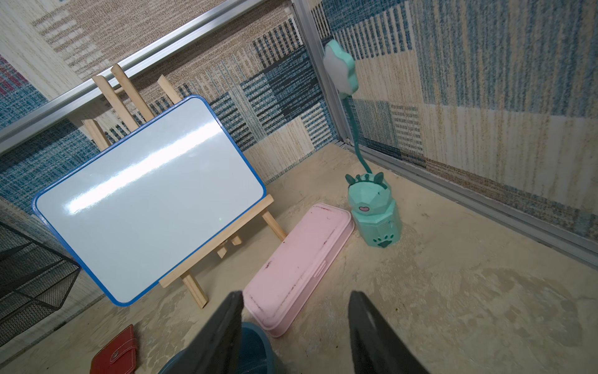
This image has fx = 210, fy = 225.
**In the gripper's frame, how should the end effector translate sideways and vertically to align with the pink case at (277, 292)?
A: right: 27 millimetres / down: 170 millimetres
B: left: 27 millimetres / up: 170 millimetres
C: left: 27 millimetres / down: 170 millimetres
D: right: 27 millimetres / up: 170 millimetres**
C

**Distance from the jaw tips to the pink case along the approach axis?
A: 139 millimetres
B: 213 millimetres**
A

